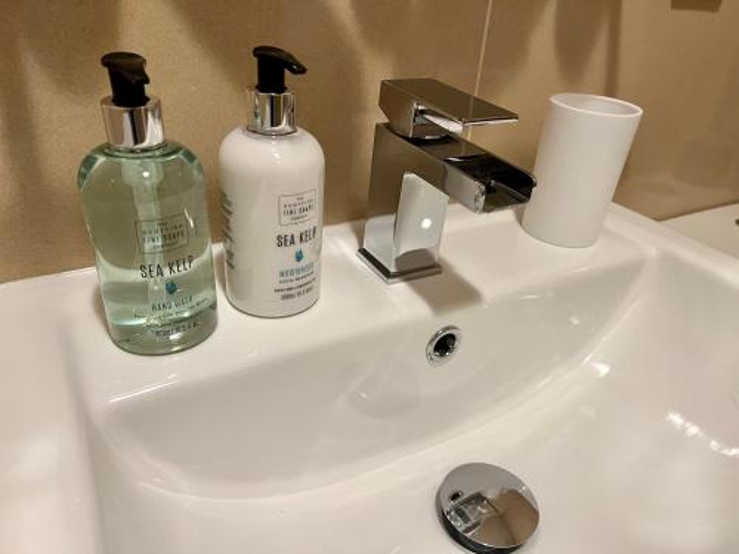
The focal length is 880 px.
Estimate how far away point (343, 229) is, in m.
0.704
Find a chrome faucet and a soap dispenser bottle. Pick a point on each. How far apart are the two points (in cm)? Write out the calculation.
Chrome faucet: at (430, 175), depth ≈ 58.8 cm
Soap dispenser bottle: at (147, 223), depth ≈ 51.4 cm
Offset in the image plane ≈ 17.4 cm
Depth offset = 58.8 - 51.4 = 7.4 cm
Straight-line distance = √(offset in the image plane² + depth offset²) = √(17.4² + 7.4²) = 18.9 cm
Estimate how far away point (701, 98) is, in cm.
87.7
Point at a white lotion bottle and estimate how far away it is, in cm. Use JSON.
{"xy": [272, 200], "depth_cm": 54.0}
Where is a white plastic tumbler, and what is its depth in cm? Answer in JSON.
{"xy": [578, 167], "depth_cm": 68.2}
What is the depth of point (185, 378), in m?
0.532
